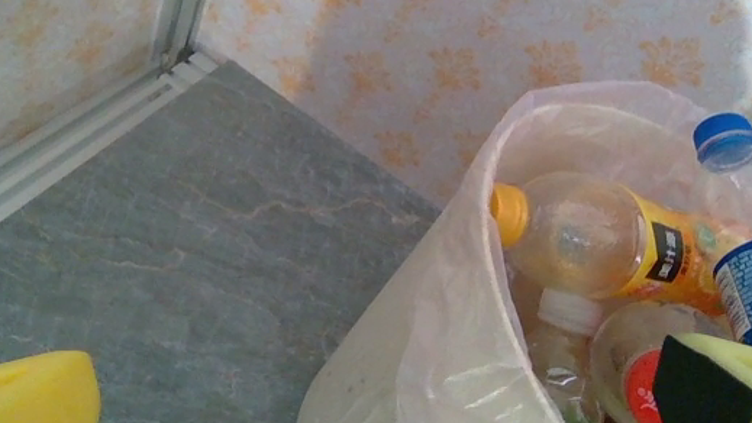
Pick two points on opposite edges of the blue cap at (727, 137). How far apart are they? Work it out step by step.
Physical size: about 3.0 cm
Edges: (727, 113), (727, 165)
Size in the image = 165 - 113 = 52 px
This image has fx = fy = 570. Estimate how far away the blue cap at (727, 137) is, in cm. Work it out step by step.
Depth = focal length * physical size / size in the image = 570 * 3.0 / 52 = 32.9 cm
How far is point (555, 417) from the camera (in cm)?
18.9
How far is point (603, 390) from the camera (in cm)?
26.6
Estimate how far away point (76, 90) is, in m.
0.582
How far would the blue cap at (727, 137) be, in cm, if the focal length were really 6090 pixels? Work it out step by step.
Depth = focal length * physical size / size in the image = 6090 * 3.0 / 52 = 351.3 cm
